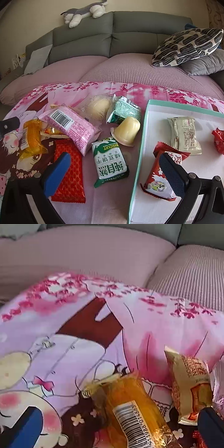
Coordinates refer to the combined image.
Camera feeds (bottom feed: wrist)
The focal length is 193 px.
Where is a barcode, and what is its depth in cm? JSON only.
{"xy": [138, 427], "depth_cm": 15.4}
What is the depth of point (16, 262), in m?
0.543
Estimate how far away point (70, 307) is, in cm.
30.8
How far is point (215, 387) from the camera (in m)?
0.150
